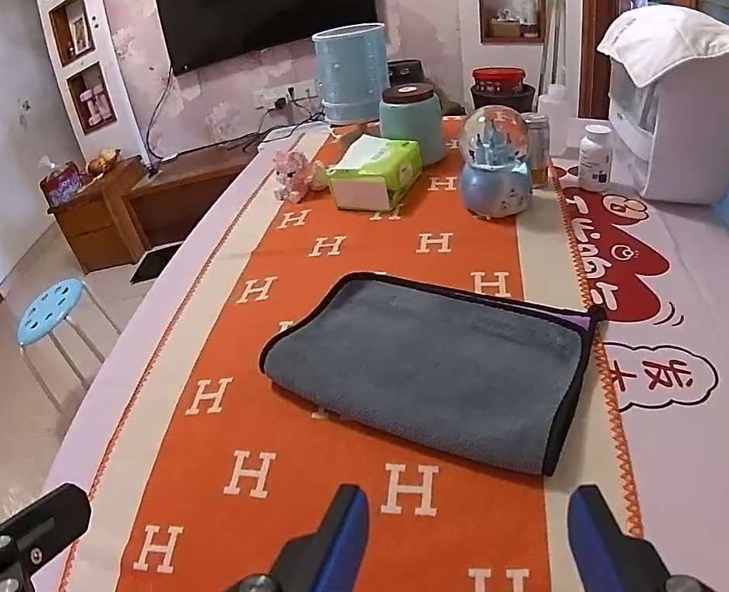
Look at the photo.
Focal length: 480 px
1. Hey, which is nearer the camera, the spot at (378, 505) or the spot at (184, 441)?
spot at (378, 505)
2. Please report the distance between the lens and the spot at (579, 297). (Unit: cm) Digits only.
50
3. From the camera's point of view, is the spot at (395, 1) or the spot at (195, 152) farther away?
spot at (195, 152)
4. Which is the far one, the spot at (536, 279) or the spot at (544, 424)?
spot at (536, 279)
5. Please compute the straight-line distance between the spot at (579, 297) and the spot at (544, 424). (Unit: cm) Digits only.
20
